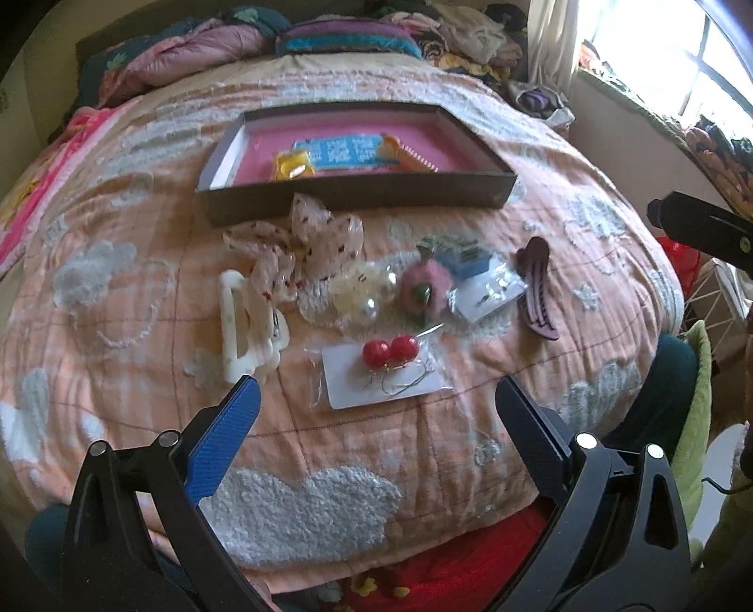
Input: Can you tell me if the mauve hair clip located at <537, 292> is right or left of the sheer bow in this shot?
Output: Right.
Input: If the stud earring card were picked up and set down at the sheer bow, which way would it have moved across the image: left or right?
Output: Left.
Input: Which horizontal direction does the sheer bow take toward the pink fuzzy clip located at <421, 283> in this image, right or left?
Output: Right.
Input: Relative to the orange comb, is the mauve hair clip located at <537, 292> on the left or the right in the image?
Output: Right.
Input: If someone dragged the sheer bow to the orange comb, would that drag bring the object closer to the camera or farther from it?
Output: Farther.
